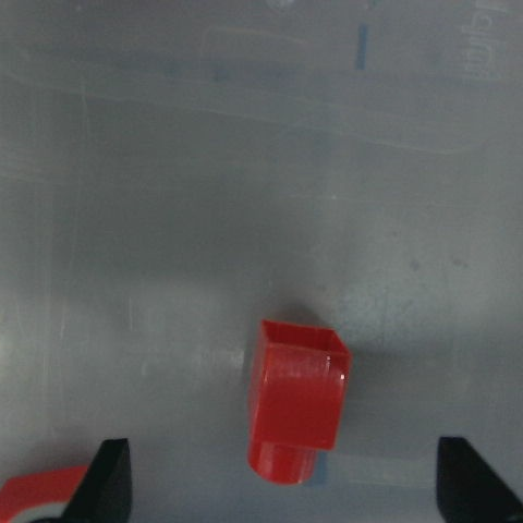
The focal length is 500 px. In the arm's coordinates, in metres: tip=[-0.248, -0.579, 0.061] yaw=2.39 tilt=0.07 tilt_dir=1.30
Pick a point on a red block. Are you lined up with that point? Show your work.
Red block: at (301, 360)
Spot straight below the gripper: (278, 411)
Gap right in the picture ~ 0.007 m
Gap up in the picture ~ 0.020 m
Picture right, in the arm's axes = (cos(yaw), sin(yaw)) = (cos(2.39), sin(2.39)) = (-0.731, 0.683)
Picture up, in the arm's axes = (-sin(yaw), cos(yaw)) = (-0.683, -0.731)
Move = gap right * picture right + gap up * picture up = 0.007 * (-0.731, 0.683) + 0.020 * (-0.683, -0.731) = (-0.019, -0.010) m
New position = tip + move = (-0.248, -0.579) + (-0.019, -0.010) = (-0.267, -0.589) m
Distance to move = sqrt((-0.019)**2 + (-0.010)**2) = 0.021 m
Lined up (within 0.02 m)? 0.021 >= 0.02, so no
